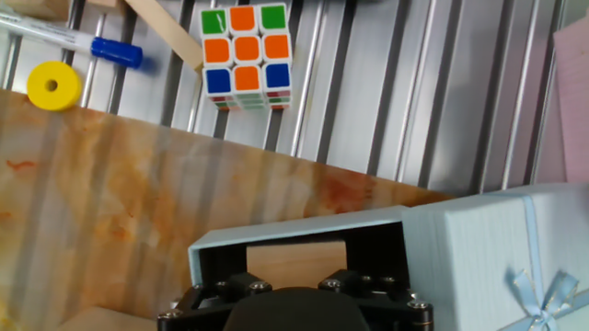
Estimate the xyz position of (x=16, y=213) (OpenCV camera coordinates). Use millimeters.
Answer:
(-206, 31, 303)

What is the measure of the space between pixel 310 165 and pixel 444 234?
0.12m

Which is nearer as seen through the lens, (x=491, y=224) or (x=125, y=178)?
(x=491, y=224)

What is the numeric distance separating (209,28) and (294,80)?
81mm

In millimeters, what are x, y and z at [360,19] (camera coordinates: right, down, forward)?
(47, -115, 316)

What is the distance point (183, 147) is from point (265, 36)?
4.19 inches

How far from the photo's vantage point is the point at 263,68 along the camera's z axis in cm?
25.4

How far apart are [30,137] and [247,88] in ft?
0.57

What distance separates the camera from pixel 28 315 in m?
0.30

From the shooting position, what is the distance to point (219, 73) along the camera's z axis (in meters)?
0.25

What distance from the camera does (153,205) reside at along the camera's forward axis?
0.31m

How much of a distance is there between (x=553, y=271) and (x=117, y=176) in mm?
301

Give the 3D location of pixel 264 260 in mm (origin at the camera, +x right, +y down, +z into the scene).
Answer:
(-20, 54, 249)

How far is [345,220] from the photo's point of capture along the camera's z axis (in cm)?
26.7

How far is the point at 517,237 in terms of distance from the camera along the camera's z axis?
0.797ft

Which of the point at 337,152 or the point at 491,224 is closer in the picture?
the point at 491,224

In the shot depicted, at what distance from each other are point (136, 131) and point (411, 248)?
0.21 m

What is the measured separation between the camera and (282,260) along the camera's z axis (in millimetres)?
250

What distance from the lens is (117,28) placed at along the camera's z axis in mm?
309

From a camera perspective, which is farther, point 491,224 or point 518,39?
point 518,39

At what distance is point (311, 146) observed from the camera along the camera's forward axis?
314 mm
